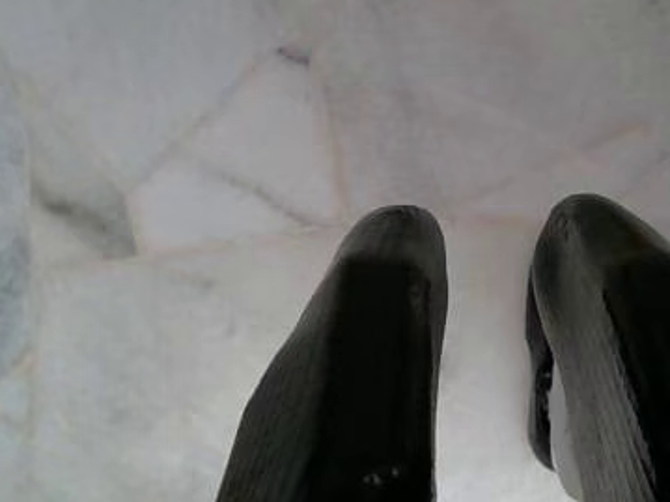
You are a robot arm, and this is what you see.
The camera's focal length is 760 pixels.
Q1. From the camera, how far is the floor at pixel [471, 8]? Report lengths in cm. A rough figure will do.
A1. 63 cm

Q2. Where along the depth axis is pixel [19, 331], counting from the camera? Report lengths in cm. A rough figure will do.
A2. 73 cm

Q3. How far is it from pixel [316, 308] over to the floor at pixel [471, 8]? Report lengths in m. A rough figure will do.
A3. 0.61 m

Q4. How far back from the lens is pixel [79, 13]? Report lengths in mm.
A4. 722 mm

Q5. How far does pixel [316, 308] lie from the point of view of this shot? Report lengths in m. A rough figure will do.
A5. 0.07 m

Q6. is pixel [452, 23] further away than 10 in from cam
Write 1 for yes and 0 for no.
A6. 1

